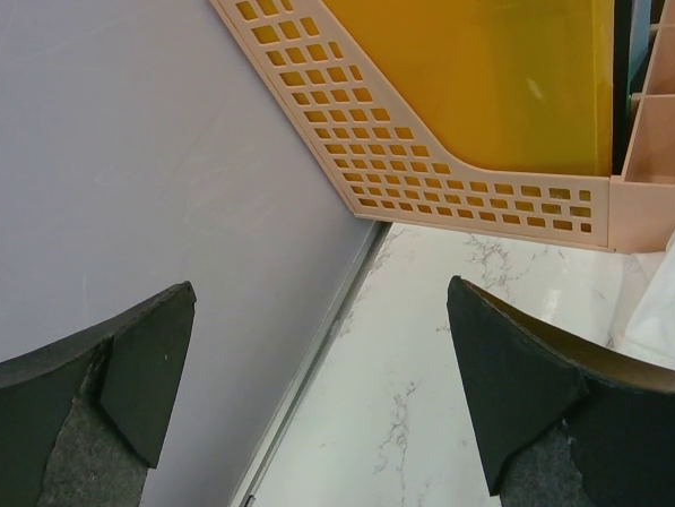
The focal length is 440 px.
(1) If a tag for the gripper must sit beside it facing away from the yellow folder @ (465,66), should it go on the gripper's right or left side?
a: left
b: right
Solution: a
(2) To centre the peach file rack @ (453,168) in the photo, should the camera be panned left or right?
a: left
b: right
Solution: b
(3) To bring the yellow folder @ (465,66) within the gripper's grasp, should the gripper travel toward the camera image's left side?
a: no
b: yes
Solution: a
